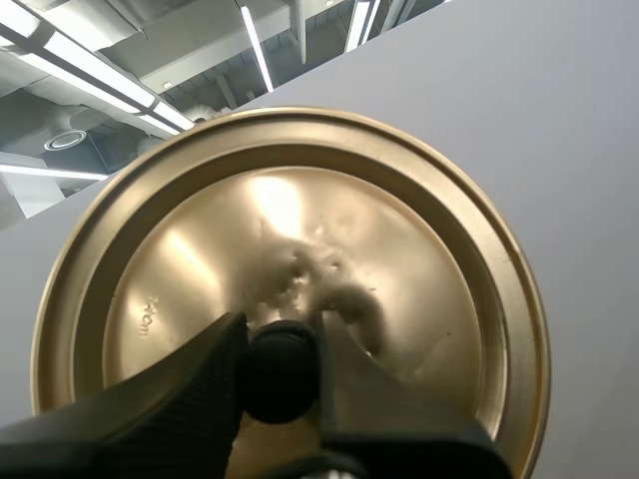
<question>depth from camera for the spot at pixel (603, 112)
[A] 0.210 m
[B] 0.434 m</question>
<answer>B</answer>
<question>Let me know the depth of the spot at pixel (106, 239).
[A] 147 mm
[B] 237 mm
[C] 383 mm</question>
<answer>A</answer>
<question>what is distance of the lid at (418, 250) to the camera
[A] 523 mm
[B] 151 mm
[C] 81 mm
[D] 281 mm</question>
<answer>B</answer>
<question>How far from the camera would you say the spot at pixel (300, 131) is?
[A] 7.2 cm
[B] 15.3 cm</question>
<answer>B</answer>
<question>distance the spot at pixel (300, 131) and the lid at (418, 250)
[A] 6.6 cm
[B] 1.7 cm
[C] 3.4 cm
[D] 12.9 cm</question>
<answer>A</answer>
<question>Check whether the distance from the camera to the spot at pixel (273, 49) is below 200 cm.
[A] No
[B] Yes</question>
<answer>A</answer>
